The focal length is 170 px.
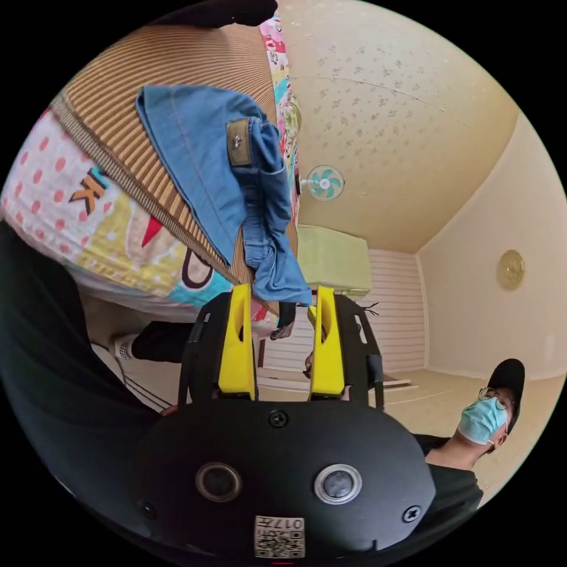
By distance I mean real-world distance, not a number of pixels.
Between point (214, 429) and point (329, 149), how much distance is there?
1942mm

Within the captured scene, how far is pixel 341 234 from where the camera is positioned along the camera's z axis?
2445mm

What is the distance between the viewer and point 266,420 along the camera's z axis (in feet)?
0.147

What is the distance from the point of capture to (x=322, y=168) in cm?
136.5

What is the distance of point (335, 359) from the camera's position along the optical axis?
72mm

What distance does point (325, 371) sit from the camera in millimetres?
67

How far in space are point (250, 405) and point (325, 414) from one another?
0.085 ft

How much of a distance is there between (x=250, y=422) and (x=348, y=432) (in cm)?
3.3

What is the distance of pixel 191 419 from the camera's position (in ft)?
0.140

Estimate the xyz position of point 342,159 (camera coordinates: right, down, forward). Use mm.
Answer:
(577, -1349, 1348)

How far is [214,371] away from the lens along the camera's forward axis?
2.57 inches

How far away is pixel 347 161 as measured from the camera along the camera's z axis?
136.6cm

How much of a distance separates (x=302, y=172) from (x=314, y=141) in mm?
394

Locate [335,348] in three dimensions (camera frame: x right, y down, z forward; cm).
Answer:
(2.4, 2.8, 7.7)

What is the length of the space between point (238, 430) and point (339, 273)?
2.457 meters

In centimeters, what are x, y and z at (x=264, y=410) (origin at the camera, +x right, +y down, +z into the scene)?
(-0.8, 4.1, 4.8)

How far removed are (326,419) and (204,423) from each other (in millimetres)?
42

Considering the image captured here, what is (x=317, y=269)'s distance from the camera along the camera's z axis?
7.611 feet
